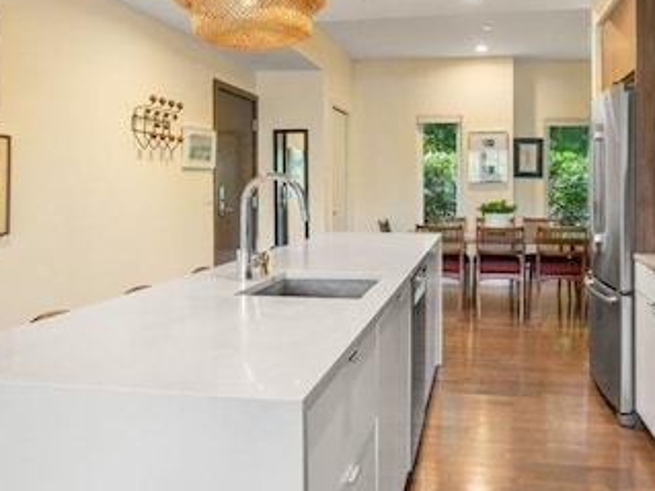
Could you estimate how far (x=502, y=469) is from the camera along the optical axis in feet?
8.91

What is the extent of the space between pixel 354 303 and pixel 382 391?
0.28 m

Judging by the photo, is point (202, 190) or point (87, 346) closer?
point (87, 346)

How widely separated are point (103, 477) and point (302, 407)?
0.36 m

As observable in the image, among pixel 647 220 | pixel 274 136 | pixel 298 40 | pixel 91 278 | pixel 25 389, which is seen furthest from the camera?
pixel 274 136

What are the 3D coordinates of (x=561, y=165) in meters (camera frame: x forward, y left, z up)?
(7.39, -2.79, 0.95)

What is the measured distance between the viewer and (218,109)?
577cm

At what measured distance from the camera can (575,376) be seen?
3.95 meters

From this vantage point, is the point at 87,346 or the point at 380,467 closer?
the point at 87,346

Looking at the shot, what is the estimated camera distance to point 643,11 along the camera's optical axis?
10.1ft

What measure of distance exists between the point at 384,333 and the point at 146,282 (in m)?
3.21

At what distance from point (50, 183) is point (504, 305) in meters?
4.29

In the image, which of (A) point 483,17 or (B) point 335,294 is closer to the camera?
(B) point 335,294

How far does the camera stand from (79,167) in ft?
13.0

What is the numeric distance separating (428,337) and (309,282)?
1.25 metres

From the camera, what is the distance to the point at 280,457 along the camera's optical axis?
3.36ft

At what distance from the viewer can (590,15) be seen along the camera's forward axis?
4712mm

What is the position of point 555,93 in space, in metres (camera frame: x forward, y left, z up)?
(7.30, -2.69, 1.79)

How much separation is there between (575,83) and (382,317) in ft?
21.1

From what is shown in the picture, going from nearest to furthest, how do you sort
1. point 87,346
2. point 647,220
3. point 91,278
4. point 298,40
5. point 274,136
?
point 87,346 < point 298,40 < point 647,220 < point 91,278 < point 274,136

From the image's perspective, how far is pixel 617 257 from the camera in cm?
320

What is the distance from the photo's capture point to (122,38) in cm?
436

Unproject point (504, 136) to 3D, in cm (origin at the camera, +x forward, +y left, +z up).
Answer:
(719, -204, 125)
